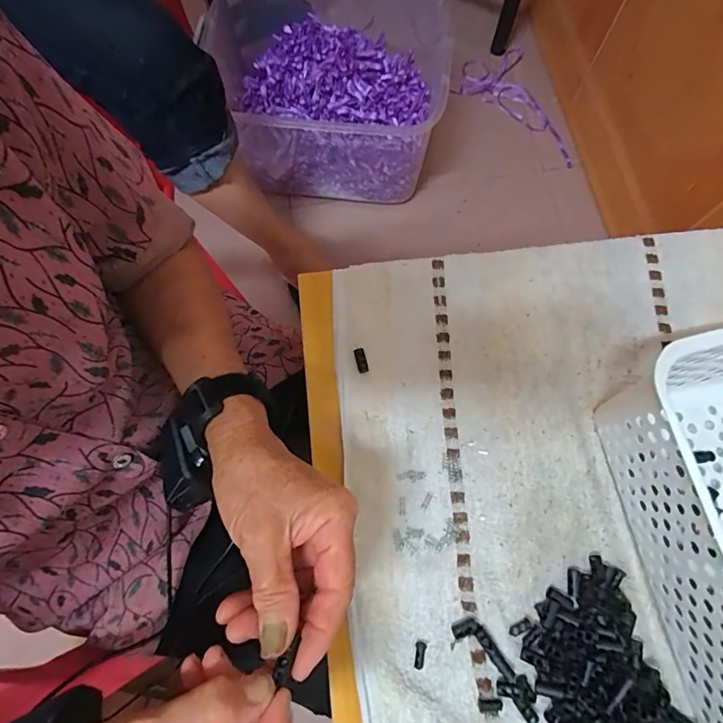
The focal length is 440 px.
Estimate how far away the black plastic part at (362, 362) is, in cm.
38.7
